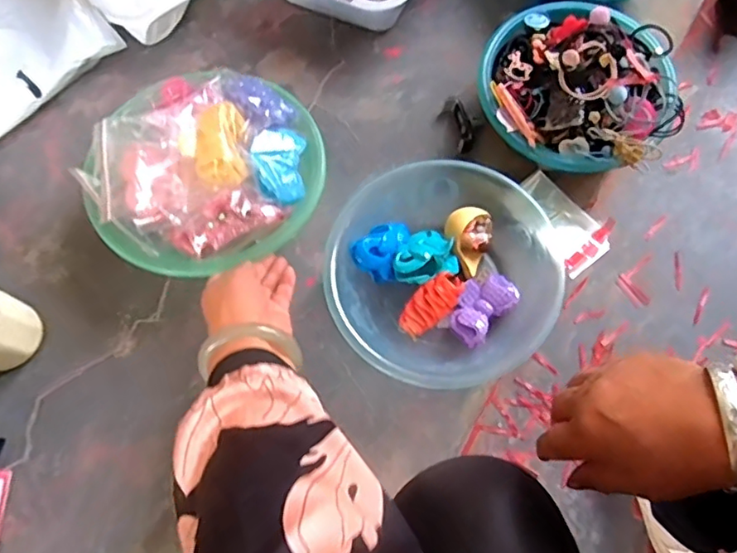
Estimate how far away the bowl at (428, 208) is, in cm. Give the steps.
Endpoints: (322, 276), (565, 276)
True size ~ 25.9 cm
Size in the image = 565 - 322 = 243 px
Focal length ~ 570 px
Depth = focal length * true size / size in the image = 570 * 25.9 / 243 = 60.8 cm
